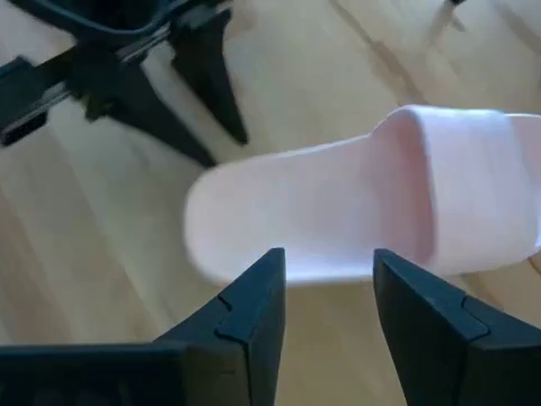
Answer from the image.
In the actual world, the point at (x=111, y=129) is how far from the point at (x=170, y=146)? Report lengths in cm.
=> 7.8 cm
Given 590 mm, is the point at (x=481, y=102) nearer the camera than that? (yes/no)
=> Yes
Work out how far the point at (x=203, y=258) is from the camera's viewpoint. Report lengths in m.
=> 0.206 m
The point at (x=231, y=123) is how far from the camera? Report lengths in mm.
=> 241 mm
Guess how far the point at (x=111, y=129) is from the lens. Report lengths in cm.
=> 27.0 cm
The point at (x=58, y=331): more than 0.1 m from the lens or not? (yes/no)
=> Yes
